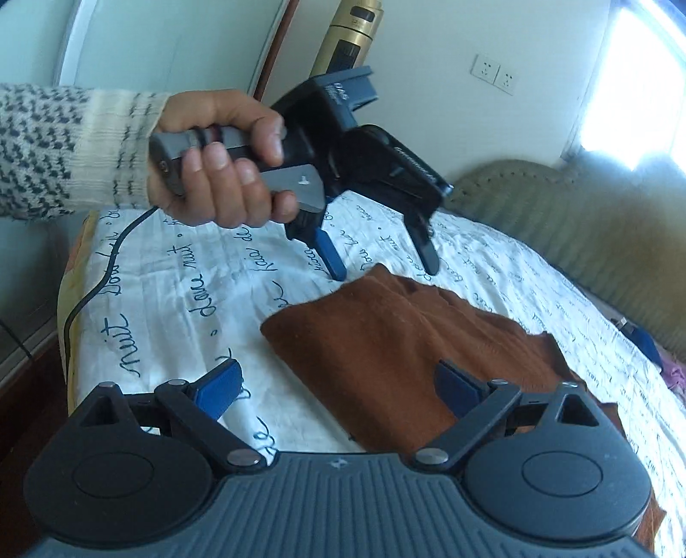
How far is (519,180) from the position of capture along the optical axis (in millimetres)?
948

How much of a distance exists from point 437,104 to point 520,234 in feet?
1.78

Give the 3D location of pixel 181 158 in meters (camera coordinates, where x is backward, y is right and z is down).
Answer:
(-0.160, -0.091, -0.075)

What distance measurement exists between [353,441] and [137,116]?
0.24m

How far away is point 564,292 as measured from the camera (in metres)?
0.58

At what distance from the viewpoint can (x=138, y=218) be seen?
252 millimetres

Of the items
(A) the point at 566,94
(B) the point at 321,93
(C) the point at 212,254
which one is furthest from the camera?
(A) the point at 566,94

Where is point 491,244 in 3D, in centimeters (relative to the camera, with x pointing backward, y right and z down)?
(-60.2, 31.4, -8.7)

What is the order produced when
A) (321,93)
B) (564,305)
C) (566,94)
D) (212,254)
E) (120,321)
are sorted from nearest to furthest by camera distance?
(120,321), (321,93), (212,254), (564,305), (566,94)

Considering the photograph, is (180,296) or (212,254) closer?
(180,296)

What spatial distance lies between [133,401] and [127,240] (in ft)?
0.68

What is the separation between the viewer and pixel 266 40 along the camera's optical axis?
84.3 cm

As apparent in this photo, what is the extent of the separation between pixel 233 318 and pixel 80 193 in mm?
146

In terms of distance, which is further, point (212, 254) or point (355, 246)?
point (355, 246)

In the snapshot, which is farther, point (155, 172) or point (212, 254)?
point (212, 254)

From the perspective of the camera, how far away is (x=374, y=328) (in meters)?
0.21

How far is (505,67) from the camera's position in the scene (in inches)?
31.79

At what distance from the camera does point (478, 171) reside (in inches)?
38.94

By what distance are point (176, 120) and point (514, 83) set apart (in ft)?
3.78

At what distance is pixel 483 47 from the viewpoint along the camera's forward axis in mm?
790

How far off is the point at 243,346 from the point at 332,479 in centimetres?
15.5

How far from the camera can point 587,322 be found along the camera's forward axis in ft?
1.65

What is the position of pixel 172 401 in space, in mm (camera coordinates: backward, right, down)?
(-75, -45, 31)
